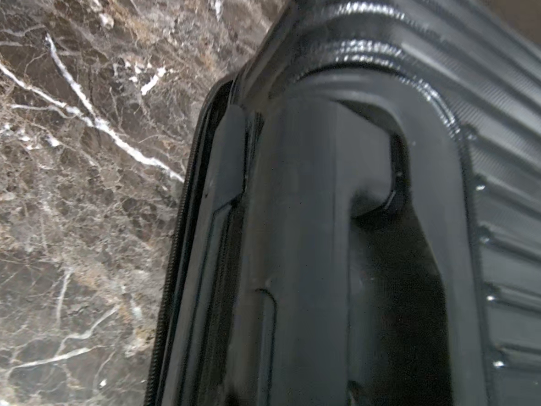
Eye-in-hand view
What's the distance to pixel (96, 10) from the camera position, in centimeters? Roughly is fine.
About 32 cm.
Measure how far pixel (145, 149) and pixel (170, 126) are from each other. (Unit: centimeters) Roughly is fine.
Straight line: 4 cm.
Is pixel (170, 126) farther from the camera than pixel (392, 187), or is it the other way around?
It would be pixel (170, 126).
